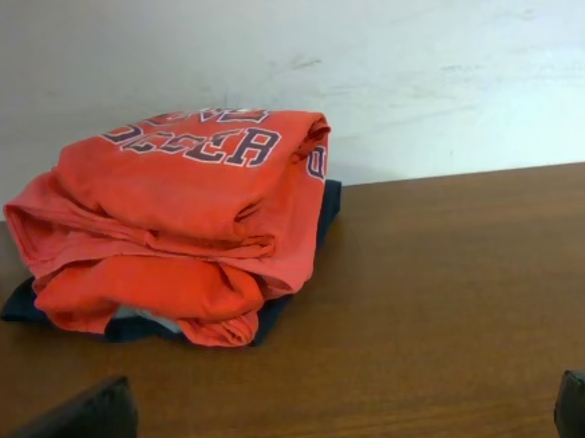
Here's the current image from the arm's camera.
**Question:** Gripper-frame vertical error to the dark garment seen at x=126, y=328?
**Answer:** It's 16.1 cm down in the gripper's frame.

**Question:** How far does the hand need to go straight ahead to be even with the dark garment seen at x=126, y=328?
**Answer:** 23.3 cm in the pointing direction.

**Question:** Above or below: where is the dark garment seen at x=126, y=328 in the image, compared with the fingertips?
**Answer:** The dark garment seen at x=126, y=328 appears above the fingertips in the image.

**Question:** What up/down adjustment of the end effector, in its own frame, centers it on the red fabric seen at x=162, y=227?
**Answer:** It's 6.1 cm down in the gripper's frame.

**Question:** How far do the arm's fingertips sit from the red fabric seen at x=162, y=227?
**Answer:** That's about 27.3 cm.

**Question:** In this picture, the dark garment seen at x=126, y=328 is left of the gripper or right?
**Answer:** For the dark garment seen at x=126, y=328, it's left.

